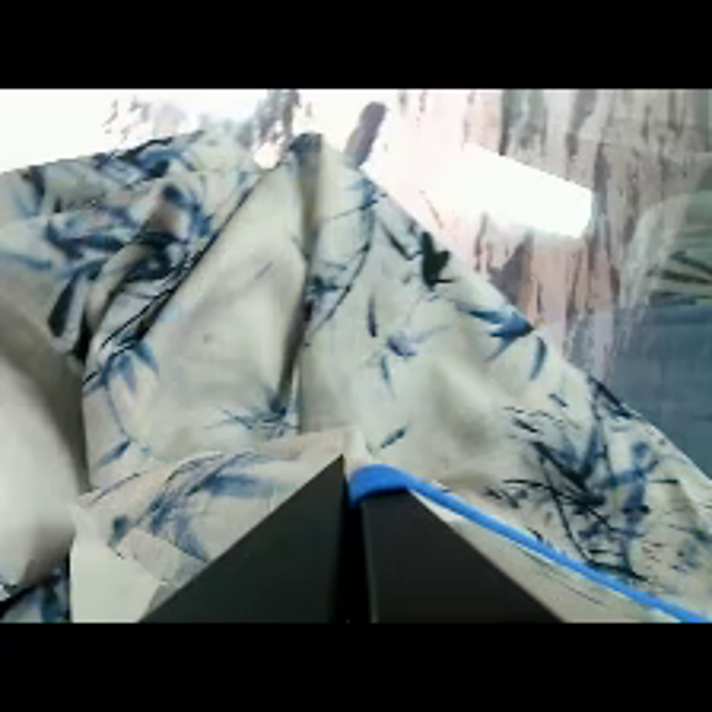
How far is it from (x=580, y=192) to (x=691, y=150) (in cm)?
17.4

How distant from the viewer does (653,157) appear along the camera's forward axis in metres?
0.63

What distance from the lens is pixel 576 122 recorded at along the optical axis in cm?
55.9

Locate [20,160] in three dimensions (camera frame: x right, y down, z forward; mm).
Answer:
(-128, -86, 314)

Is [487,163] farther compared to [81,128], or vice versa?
[487,163]

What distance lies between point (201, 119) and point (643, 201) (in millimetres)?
414

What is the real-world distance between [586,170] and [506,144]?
0.312 ft

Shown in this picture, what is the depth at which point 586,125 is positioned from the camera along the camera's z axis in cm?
56.4

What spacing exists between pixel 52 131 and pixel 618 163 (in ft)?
1.47

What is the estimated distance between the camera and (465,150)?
48.2 centimetres

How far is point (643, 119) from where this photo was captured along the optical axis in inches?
24.20

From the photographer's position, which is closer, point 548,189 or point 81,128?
point 81,128

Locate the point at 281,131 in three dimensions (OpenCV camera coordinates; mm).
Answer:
(-26, -123, 396)

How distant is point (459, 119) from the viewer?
18.68 inches

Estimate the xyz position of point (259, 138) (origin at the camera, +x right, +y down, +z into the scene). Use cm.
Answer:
(-3.7, -11.8, 38.8)

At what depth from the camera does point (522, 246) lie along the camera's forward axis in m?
0.53

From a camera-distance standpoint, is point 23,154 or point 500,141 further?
point 500,141

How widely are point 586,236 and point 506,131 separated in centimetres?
12.2

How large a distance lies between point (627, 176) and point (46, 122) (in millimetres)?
463

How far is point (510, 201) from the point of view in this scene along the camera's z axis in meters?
0.52

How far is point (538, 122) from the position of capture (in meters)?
0.53
